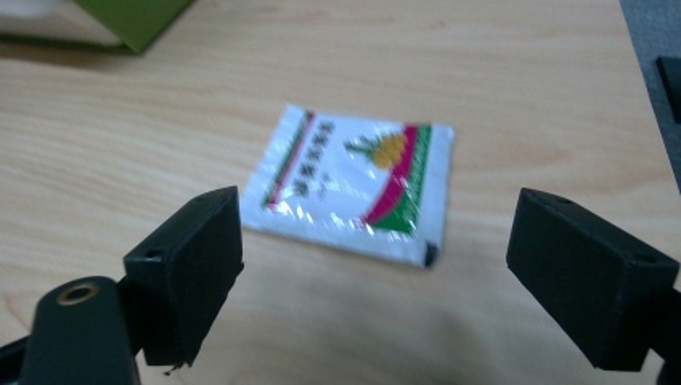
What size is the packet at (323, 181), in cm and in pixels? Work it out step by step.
Real span ~ 8.4 cm
Edges: (254, 173), (445, 196)
Apparent span = sqrt((445 - 254)**2 + (196 - 173)**2) = 192 px
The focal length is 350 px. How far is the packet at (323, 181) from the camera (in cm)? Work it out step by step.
Distance from the camera = focal length * real span / apparent span = 350 * 8.4 / 192 = 15.3 cm
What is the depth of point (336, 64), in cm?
20.6
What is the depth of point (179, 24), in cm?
24.7
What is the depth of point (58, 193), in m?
0.16
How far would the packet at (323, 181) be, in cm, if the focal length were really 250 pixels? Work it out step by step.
Distance from the camera = focal length * real span / apparent span = 250 * 8.4 / 192 = 10.9 cm
